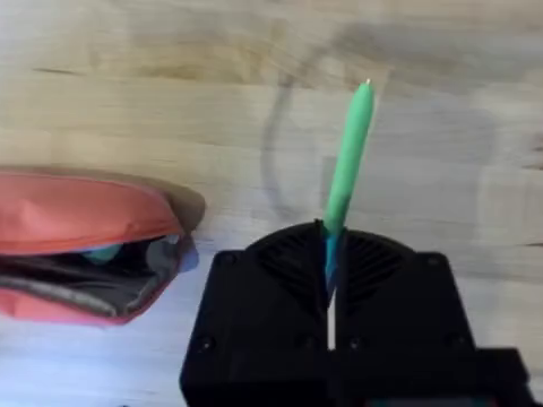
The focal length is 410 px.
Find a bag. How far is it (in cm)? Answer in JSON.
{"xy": [26, 224], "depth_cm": 25.6}
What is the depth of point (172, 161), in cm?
31.9
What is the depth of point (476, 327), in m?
0.347
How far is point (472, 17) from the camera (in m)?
0.284
